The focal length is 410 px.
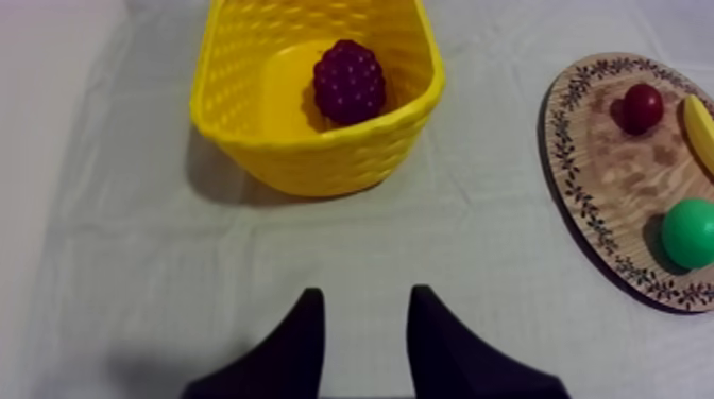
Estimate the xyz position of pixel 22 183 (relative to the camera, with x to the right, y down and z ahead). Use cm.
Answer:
(-38.1, -2.4, 35.5)

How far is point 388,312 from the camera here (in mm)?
320

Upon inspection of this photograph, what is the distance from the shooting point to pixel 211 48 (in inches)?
12.66

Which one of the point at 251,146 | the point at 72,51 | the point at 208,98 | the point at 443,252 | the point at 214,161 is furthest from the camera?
the point at 72,51

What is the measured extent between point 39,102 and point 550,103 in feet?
1.94

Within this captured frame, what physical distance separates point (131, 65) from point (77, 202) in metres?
0.21

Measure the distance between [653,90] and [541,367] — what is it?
1.020ft

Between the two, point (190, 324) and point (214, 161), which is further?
point (214, 161)

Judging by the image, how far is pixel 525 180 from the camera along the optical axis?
361mm

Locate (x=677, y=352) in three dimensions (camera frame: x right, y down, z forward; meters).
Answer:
(0.288, 0.134, 0.267)

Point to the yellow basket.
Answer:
(267, 127)

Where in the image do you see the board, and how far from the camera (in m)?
(606, 180), 0.351 m

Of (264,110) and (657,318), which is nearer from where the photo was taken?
(657,318)

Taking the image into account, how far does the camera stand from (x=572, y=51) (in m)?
0.43

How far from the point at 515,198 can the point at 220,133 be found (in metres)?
0.26

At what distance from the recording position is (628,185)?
347 millimetres

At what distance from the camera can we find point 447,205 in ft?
1.18

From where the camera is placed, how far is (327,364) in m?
0.30

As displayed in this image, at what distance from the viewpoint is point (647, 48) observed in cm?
43.2
